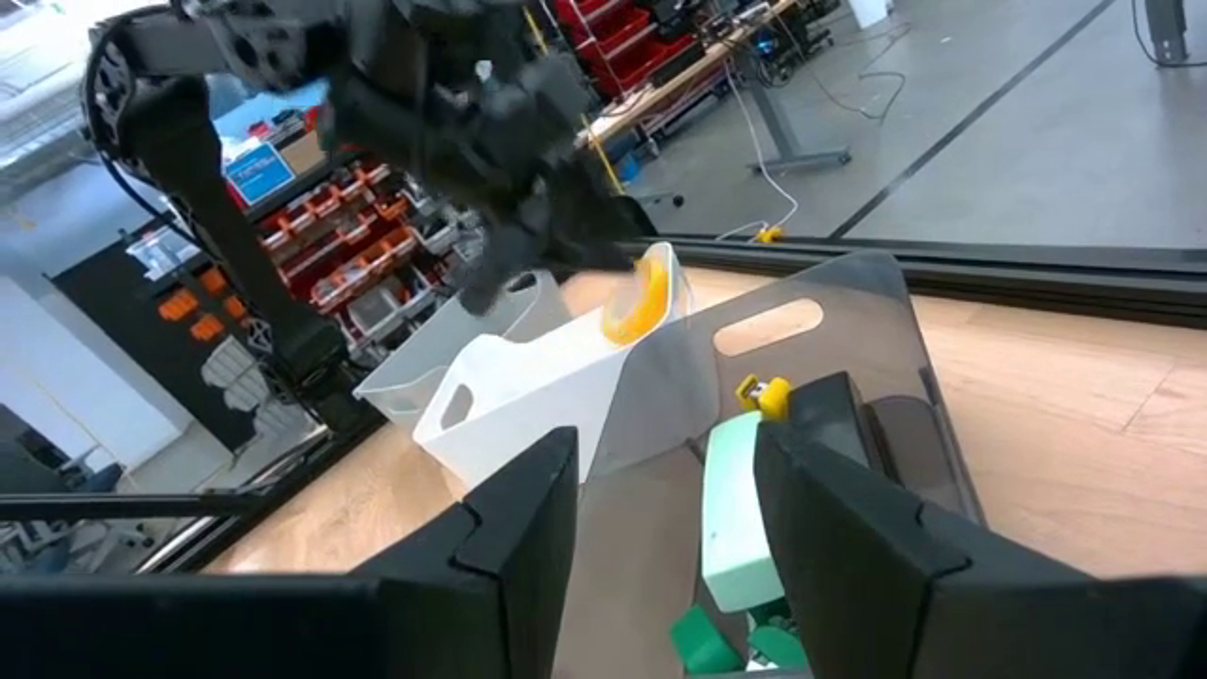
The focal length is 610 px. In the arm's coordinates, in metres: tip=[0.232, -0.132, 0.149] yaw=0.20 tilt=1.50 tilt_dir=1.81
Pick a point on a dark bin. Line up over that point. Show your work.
Dark bin: at (828, 359)
Where the gripper would land: below the image
Offset right in the image ≈ 0.049 m
Offset up in the image ≈ 0.181 m
Image right, in the arm's axes = (cos(yaw), sin(yaw)) = (cos(0.20), sin(0.20)) = (0.980, 0.199)
Image up, in the arm's axes = (-sin(yaw), cos(yaw)) = (-0.199, 0.980)
Move = offset right × image right + offset up × image up = 0.049 × (0.980, 0.199) + 0.181 × (-0.199, 0.980) = (0.012, 0.187) m
New position = tip + move = (0.232, -0.132) + (0.012, 0.187) = (0.244, 0.055) m
Distance to move = √(0.012² + 0.187²) = 0.187 m
Already lined up (within 0.02 m)? 0.187 ≥ 0.02, so no
